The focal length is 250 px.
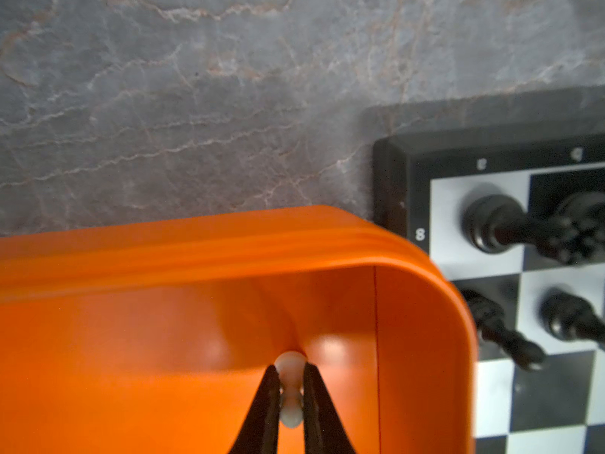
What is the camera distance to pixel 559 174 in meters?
0.086

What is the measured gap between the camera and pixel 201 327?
0.099 metres

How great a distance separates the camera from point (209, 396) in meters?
0.104

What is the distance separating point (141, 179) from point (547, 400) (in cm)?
17.3

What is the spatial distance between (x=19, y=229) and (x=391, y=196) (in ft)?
0.447

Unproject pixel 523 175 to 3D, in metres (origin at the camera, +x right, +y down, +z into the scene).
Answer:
(0.071, -0.015, 0.085)

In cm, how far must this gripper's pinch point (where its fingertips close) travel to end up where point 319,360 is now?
1.6

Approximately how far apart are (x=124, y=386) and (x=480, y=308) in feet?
0.452

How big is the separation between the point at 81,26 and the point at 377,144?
0.107 meters

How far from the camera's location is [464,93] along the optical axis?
0.314ft

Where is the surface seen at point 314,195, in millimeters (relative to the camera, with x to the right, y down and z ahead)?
(4, -11, 97)

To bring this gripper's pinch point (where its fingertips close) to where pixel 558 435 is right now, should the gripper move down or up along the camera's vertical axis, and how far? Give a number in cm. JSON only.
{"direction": "down", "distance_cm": 2.5}

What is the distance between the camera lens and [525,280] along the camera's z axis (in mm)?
91

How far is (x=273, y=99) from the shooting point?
91 mm

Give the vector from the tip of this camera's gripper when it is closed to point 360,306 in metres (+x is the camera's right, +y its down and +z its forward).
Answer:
(0.028, -0.022, 0.009)

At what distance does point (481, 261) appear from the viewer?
0.089 metres

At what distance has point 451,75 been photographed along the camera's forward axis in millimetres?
94

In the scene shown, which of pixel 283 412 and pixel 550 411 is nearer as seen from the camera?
pixel 283 412

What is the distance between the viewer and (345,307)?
0.102m

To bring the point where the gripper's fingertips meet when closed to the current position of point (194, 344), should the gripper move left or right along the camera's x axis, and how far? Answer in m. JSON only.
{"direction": "left", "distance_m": 0.039}

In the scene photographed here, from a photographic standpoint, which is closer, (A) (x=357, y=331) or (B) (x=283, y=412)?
(B) (x=283, y=412)

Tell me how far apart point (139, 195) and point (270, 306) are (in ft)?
0.207

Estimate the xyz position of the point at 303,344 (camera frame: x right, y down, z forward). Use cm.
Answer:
(0.0, 4.5, 10.3)

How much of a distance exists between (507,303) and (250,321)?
3.70 inches
